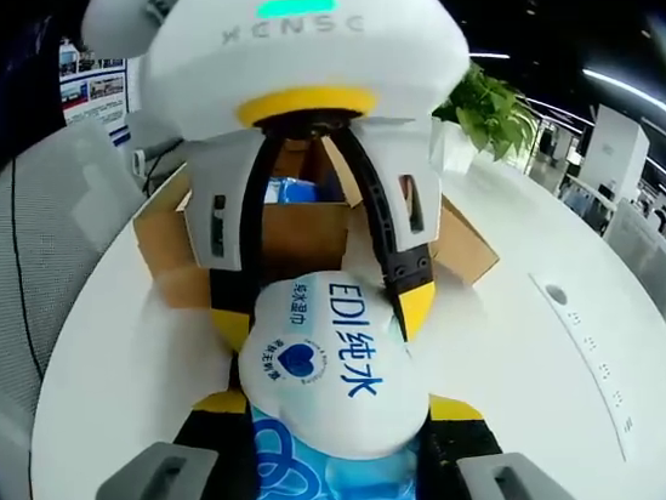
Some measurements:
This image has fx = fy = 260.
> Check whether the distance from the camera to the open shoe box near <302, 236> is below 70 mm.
no
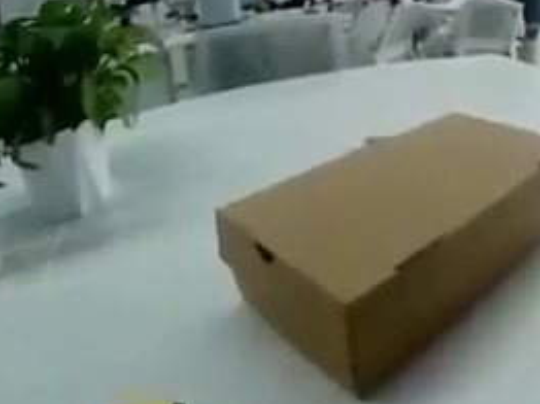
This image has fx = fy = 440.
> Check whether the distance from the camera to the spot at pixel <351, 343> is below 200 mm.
no
